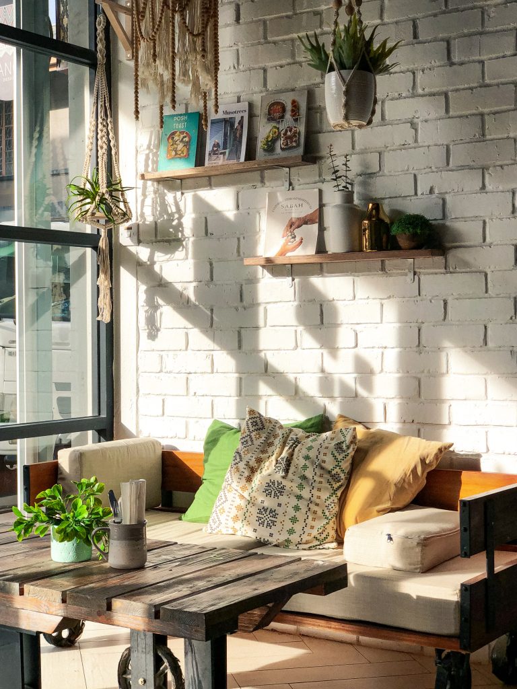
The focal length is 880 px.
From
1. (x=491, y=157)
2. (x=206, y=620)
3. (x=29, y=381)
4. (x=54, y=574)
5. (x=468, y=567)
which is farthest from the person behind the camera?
(x=29, y=381)

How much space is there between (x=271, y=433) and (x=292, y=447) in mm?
148

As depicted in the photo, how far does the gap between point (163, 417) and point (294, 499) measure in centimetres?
115

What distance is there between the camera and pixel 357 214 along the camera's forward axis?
11.9 ft

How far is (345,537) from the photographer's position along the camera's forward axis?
2.97 metres

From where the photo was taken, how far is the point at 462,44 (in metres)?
3.44

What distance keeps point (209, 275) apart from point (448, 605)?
2.01 meters

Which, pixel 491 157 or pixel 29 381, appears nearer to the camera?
pixel 491 157

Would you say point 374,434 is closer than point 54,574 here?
No

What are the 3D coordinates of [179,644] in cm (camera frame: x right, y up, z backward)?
(-30, -114, -335)

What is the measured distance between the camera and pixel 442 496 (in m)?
3.40

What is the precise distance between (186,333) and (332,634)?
1507 mm

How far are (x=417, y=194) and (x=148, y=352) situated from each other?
4.93 ft

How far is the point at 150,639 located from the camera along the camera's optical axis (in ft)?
7.52

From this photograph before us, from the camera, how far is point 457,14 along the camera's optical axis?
3.45 m

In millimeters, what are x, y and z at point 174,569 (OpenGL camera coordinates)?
(-226, -607, -2385)

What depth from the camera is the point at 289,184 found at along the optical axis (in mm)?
3857

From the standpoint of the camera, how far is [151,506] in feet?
13.2

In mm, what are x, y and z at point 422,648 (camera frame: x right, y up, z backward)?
(610, -1134, -3293)

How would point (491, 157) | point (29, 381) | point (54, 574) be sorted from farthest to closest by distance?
point (29, 381)
point (491, 157)
point (54, 574)

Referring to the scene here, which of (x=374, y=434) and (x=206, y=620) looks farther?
(x=374, y=434)

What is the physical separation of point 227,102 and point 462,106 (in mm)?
1109

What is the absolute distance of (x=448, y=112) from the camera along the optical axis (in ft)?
11.4
